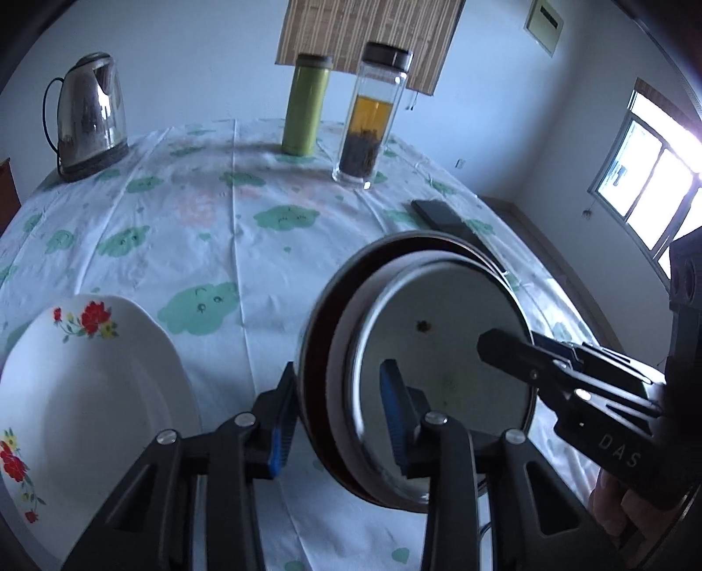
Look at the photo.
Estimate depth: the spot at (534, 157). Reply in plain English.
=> The spot at (534, 157) has a depth from the camera of 219.6 centimetres.
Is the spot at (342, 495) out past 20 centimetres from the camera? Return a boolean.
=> false
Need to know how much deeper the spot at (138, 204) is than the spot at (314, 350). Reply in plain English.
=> Taking the spot at (314, 350) as the reference, the spot at (138, 204) is farther away by 16.1 centimetres.
